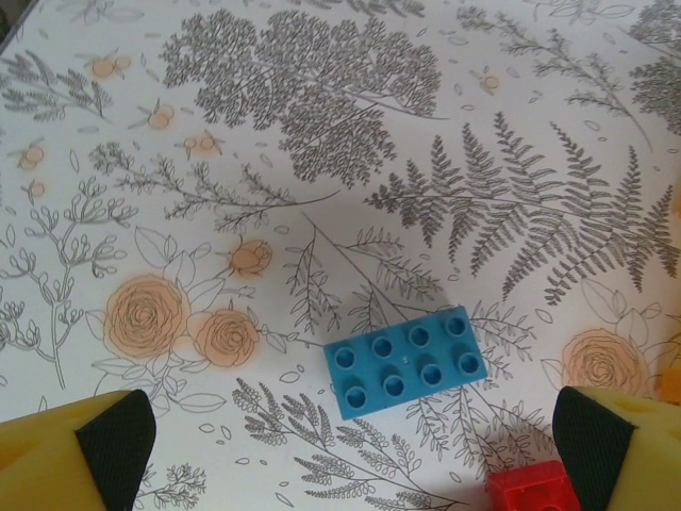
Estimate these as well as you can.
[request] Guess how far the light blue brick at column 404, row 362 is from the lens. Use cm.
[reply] Approximately 17.3 cm.
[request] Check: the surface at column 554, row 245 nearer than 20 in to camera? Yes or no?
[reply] Yes.
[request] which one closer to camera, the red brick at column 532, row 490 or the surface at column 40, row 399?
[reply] The red brick at column 532, row 490.
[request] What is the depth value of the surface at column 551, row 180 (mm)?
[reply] Approximately 215 mm.
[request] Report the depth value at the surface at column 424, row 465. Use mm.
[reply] Approximately 181 mm.
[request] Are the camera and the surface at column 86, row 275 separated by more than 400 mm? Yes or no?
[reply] No.
